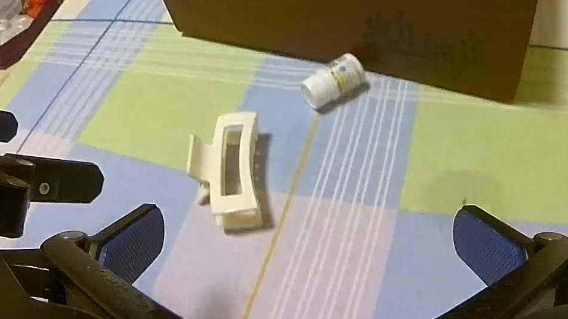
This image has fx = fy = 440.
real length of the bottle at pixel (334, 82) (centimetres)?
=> That's around 5.1 cm.
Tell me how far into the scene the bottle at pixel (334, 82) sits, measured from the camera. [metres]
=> The depth is 0.341 m.
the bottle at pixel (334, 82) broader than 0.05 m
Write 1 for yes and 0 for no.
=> 0
